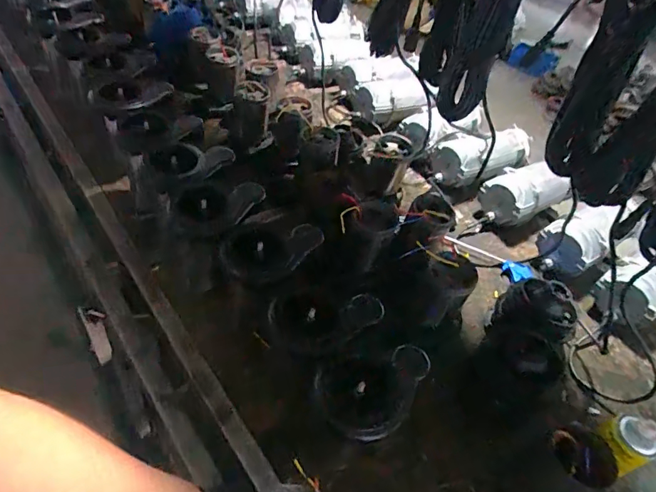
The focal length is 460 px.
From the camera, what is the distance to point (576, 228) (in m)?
1.03

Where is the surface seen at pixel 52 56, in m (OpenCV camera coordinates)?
(-0.730, -0.502, 1.207)

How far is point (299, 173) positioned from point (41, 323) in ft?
2.23

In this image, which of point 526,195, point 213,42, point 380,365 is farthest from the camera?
point 213,42

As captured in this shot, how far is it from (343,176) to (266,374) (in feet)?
1.66

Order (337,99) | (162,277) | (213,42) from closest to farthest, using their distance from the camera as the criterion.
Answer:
1. (162,277)
2. (213,42)
3. (337,99)

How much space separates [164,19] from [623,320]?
1494 mm

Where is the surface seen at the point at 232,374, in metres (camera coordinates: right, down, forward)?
(-0.163, 0.220, 0.779)

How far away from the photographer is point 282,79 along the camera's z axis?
1.54 meters

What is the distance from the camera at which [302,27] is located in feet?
5.41

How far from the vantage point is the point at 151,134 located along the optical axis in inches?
39.13

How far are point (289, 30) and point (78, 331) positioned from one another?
1307mm

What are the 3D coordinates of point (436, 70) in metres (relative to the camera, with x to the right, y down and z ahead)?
(0.233, -0.377, 0.977)

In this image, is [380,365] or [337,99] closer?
[380,365]

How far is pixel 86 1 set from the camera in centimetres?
121.7

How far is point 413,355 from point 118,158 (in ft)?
2.50

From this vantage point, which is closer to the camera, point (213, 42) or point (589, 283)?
point (589, 283)

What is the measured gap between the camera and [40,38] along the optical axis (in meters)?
1.18

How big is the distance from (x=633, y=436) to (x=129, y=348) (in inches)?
37.35

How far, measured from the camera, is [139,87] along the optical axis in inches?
40.96

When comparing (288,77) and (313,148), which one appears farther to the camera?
(288,77)

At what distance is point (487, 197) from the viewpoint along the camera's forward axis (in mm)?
1148

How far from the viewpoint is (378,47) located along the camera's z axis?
112.3cm
